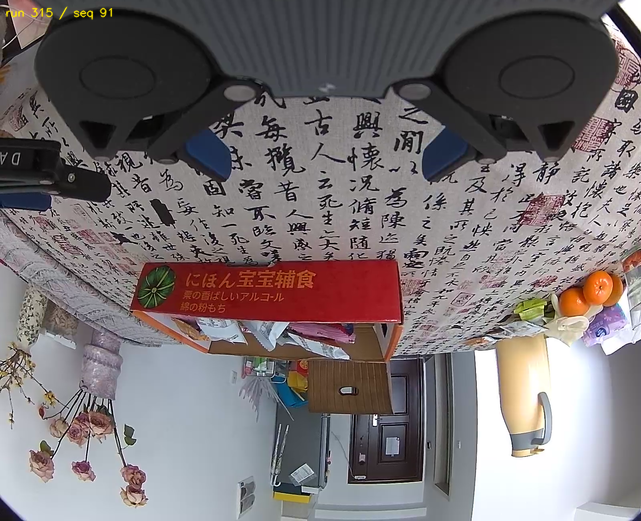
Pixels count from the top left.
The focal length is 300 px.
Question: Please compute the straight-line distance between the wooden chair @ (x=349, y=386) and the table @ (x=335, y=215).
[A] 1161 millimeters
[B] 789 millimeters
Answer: A

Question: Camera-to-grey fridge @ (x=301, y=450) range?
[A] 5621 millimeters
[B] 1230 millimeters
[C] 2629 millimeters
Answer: C

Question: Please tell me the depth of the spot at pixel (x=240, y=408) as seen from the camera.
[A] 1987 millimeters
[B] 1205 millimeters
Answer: A

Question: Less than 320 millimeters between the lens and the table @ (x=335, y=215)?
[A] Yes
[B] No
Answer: A

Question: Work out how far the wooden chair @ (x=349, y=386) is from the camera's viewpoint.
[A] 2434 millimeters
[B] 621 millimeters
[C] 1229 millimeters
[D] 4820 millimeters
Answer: C

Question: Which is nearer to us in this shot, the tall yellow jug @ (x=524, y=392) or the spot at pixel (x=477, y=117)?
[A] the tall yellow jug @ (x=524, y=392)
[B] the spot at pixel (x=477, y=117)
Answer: B

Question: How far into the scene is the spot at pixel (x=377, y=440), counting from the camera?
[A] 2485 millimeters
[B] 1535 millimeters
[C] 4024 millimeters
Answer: C

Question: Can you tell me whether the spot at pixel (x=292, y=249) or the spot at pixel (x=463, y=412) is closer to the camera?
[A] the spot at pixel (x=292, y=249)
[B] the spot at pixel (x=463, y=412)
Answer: A

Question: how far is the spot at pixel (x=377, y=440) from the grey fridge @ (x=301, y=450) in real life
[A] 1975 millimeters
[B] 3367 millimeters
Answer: A

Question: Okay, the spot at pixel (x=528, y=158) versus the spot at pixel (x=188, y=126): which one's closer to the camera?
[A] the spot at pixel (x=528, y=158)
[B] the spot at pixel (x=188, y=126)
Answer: B

